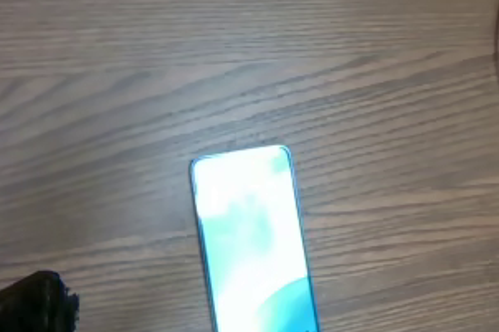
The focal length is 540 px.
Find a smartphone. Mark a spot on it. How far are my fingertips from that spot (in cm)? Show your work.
Where the fingertips would meet: pixel (325, 303), depth: about 9.5 cm
Smartphone: pixel (248, 210), depth: about 40.3 cm
Forward = object depth - fingertip depth = 40.3 - 9.5 = 30.8 cm
Right of the fingertips: about -6.1 cm
Down from the fingertips: about 3.9 cm
Total distance = sqrt(forward^2 + right^2 + down^2) = sqrt(30.8^2 + (-6.1)^2 + 3.9^2) = 31.6 cm
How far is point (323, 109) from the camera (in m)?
0.44
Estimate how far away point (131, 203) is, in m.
0.38
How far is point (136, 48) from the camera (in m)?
0.40
